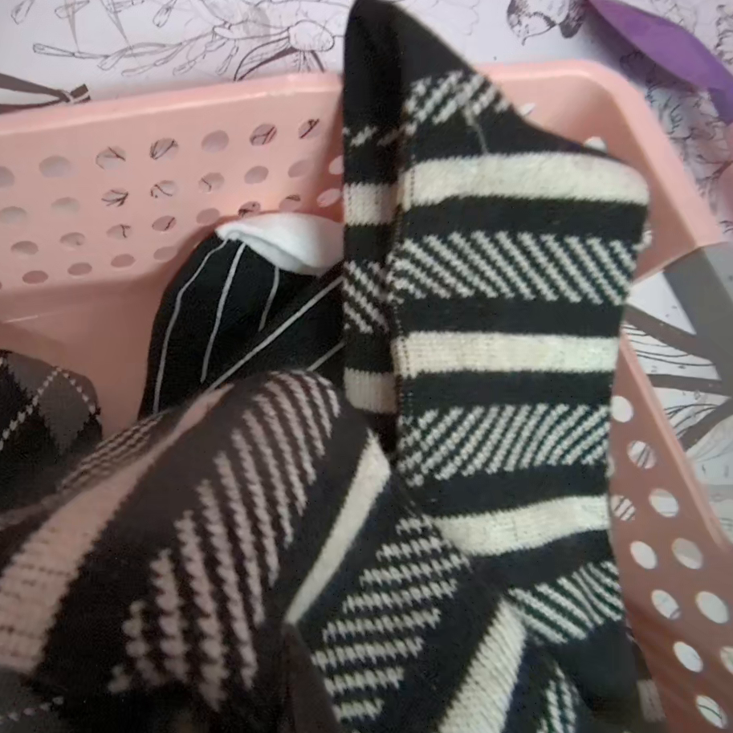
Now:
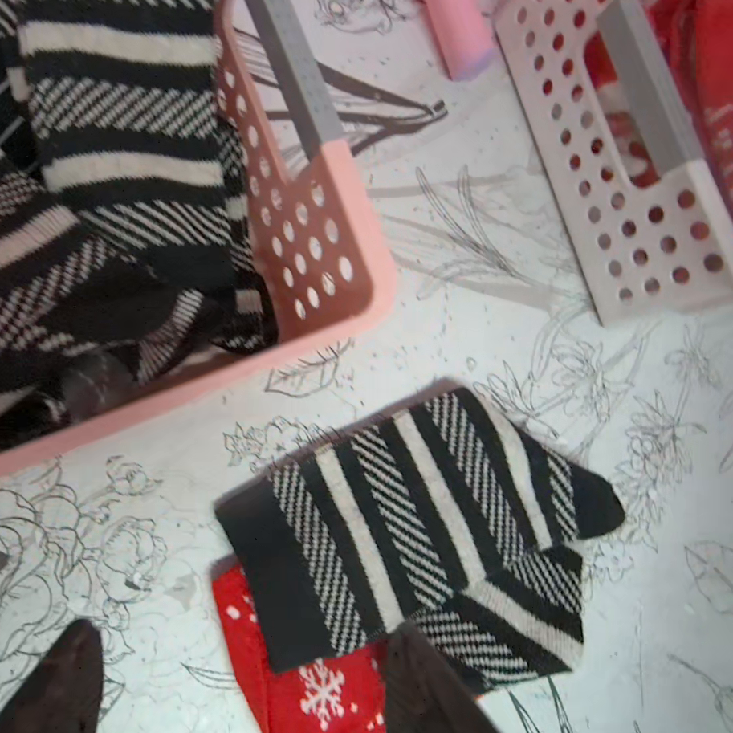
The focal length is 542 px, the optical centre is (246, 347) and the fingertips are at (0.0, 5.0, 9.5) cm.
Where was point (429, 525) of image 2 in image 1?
out of view
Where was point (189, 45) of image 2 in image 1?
[587, 347]
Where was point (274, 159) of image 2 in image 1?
[693, 497]
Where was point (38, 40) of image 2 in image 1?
[423, 358]
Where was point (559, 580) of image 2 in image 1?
out of view
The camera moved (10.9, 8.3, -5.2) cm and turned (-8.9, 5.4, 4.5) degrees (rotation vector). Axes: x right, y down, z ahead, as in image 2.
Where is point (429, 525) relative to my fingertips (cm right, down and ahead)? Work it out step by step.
Match in image 1: out of view, so can't triangulate
Depth by eye ≈ 24.4 cm
Right of the camera ≈ 8.3 cm
Down from the camera ≈ 7.6 cm
From the fingertips = (right, down, depth) - fingertips = (8.3, 7.6, 24.4) - (0.0, 5.0, 9.5) = (8.3, 2.6, 14.9) cm
Between the fingers? no
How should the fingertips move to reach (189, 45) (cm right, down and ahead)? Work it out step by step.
Match in image 1: (587, 347)
Lens distortion: small
With the camera's turn undone = (587, 347) rotated by (8.9, -5.4, -4.5) degrees = (520, 240)
Shift in x = 520 - 189 = 331 px
Pixels from centre = 520 - 246 = 274 px
Depth = (focal length * move right - pixels from centre * move ahead) / shift = (542 * 10.9 - 274 * (-5.2)) / 331 = (5907.8 - (-1424.8)) / 331 = 7332.6 / 331 = 22.2 cm
Right of the camera ≈ -2.3 cm
Down from the camera ≈ -11.6 cm
From the fingertips = (right, down, depth) - fingertips = (-2.3, -11.6, 22.2) - (0.0, 5.0, 9.5) = (-2.3, -16.6, 12.7) cm
Between the fingers? no
